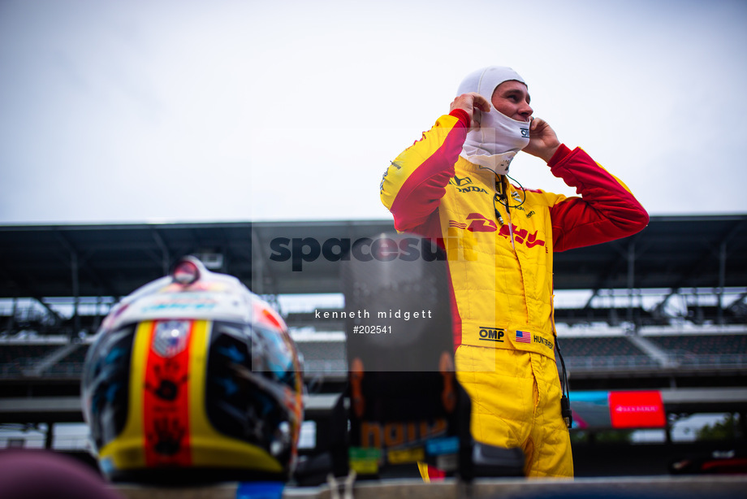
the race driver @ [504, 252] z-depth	65 inches
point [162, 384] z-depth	46 inches
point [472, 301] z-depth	61 inches
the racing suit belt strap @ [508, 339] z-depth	60 inches
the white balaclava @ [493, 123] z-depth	68 inches
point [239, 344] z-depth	49 inches
